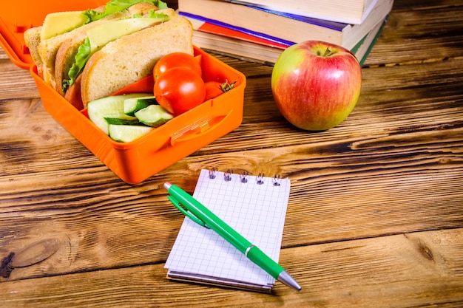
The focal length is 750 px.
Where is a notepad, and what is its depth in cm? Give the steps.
Pixel: (240, 215)
Edges: (194, 281), (270, 178)
Span in the image = √((270 − 194)² + (281 − 178)²) = 128 px
Real span ≈ 10.3 cm
Distance from the camera = focal length × real span / span in the image = 750 × 10.3 / 128 = 60.4 cm
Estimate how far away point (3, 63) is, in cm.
81.6
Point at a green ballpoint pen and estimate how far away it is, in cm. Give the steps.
Pixel: (226, 233)
Edges: (164, 185), (300, 289)
Span in the image = √((300 − 164)² + (289 − 185)²) = 171 px
Real span ≈ 13.4 cm
Distance from the camera = focal length × real span / span in the image = 750 × 13.4 / 171 = 58.8 cm
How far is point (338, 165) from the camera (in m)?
0.672
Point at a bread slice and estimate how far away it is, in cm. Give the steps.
Pixel: (58, 40)
Edges: (41, 60), (143, 2)
Span in the image = √((143 − 41)² + (60 − 2)²) = 117 px
Real span ≈ 10.7 cm
Distance from the camera = focal length × real span / span in the image = 750 × 10.7 / 117 = 68.6 cm
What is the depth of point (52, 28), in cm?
68.8
